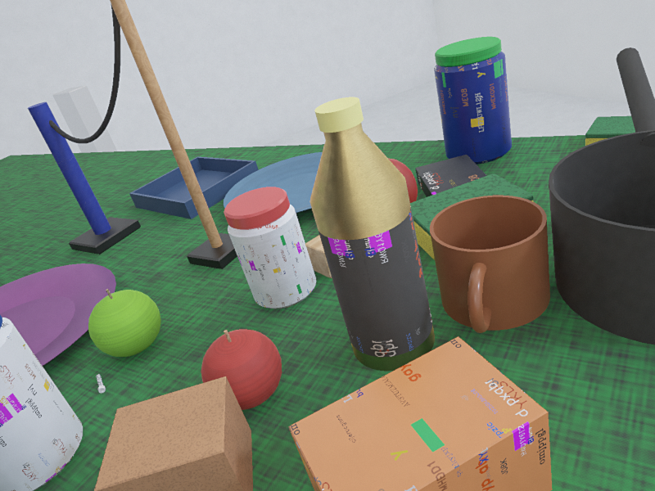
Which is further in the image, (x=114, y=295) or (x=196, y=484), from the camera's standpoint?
(x=114, y=295)

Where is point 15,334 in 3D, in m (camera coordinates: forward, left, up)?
(0.376, 0.227, -0.065)

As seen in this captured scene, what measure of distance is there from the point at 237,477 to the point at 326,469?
7.8cm

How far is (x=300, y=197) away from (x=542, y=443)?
1.694 ft

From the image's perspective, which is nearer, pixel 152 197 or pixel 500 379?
pixel 500 379

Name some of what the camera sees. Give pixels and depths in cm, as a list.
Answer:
- mug [500, 268]: 38.6 cm
- jar [473, 99]: 64.6 cm
- bottle [370, 242]: 34.9 cm

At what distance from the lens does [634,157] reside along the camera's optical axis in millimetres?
453

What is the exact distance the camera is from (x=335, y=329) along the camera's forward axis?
46.8cm

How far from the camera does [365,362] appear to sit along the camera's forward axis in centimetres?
41.5

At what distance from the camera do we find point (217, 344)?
0.40m

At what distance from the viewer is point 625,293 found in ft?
1.17

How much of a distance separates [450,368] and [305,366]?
0.532 ft

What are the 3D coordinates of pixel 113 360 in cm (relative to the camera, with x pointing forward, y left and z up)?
(51.2, 21.2, -11.4)

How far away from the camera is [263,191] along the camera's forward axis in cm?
50.4

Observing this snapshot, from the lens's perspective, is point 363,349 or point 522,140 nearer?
point 363,349

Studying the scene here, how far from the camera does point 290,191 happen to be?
2.513ft

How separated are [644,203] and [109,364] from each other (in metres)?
0.53

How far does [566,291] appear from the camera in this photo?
416 mm
